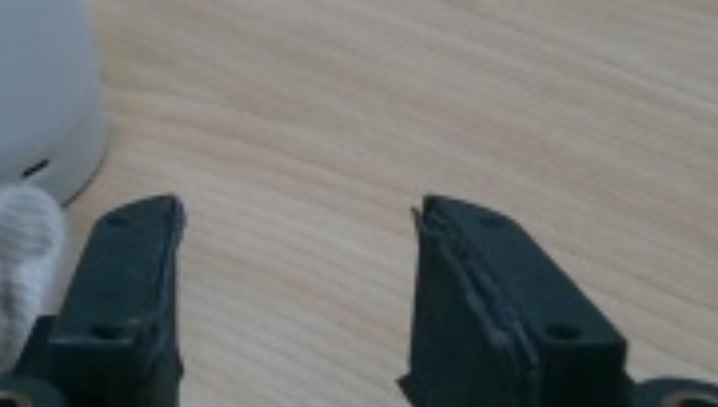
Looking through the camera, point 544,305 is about 83 millimetres away.
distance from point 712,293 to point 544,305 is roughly 169 millimetres
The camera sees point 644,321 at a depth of 228 millimetres.
